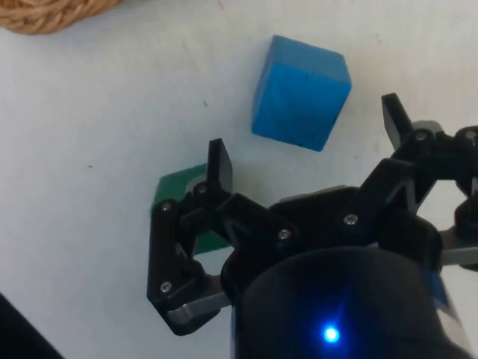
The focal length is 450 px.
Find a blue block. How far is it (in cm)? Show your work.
Location: (300, 93)
Edges: (287, 143), (315, 46)
Size in pixels = √((315 - 287)² + (143 - 46)²) = 101 px
Real size ≈ 6.6 cm
Depth = focal length × real size / size in pixels = 450 × 6.6 / 101 = 29.4 cm
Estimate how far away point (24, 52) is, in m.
0.317
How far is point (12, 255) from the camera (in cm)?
43.9
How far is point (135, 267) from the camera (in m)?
0.441
